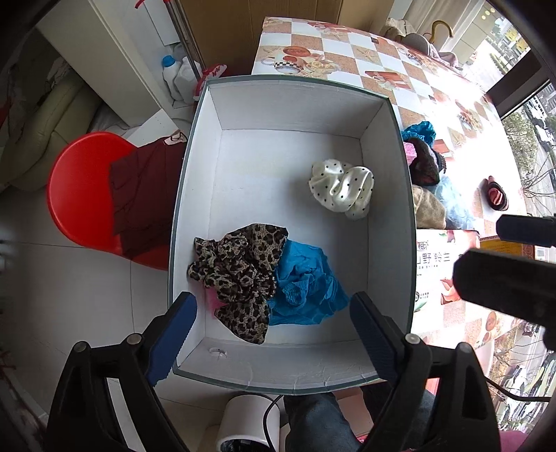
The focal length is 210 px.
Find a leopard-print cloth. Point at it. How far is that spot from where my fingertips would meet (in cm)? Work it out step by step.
Where the fingertips would meet: pixel (272, 292), depth ~ 13.1 cm
Leopard-print cloth: pixel (239, 271), depth ~ 19.0 cm
Forward = object depth - fingertip depth = 19.0 - 13.1 = 5.9 cm
Right of the fingertips ~ -3.0 cm
Down from the fingertips ~ -0.4 cm
Distance = sqrt(forward**2 + right**2 + down**2) = sqrt(5.9**2 + (-3.0)**2 + (-0.4)**2) = 6.6 cm
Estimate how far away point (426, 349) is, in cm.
5.6
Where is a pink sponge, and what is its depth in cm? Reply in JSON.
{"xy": [212, 301], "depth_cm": 22.7}
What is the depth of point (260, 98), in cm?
20.9
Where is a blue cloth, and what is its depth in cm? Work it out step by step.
Position in the image: (304, 282)
Edge pixels: (302, 325), (321, 249)
Size in pixels = sqrt((321 - 302)**2 + (325 - 249)**2) = 78 px
Actual size ~ 8.2 cm
Distance = focal length * actual size / size in pixels = 210 * 8.2 / 78 = 22.1 cm
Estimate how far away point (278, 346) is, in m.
0.229
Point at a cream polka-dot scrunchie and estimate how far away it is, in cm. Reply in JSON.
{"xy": [342, 187], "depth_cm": 19.5}
